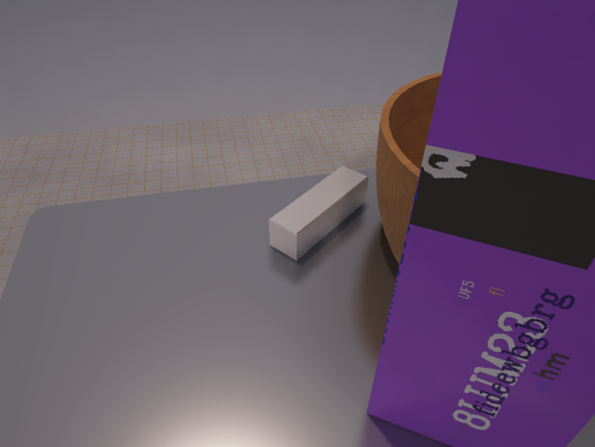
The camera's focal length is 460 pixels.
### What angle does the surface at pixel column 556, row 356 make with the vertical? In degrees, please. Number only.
0

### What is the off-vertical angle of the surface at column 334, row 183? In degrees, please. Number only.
90

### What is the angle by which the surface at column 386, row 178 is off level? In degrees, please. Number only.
87

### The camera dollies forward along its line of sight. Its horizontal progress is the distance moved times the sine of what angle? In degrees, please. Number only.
49

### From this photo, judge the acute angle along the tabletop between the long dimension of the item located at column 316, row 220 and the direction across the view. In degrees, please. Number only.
51

